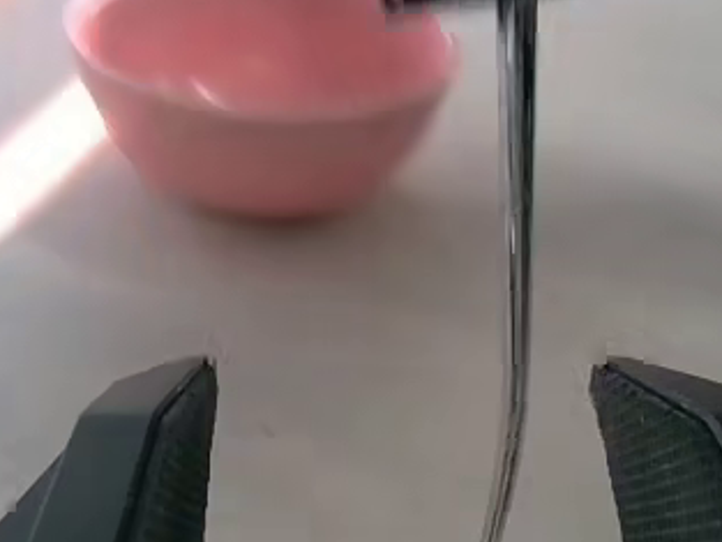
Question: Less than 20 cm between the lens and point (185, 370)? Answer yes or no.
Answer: Yes

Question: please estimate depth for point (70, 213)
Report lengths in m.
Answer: 0.303 m

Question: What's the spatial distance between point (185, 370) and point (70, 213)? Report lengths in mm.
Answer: 228 mm

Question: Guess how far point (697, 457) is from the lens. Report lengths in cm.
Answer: 7.7 cm

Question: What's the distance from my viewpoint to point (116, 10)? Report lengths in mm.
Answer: 332 mm

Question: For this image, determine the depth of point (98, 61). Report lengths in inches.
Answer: 11.6 in

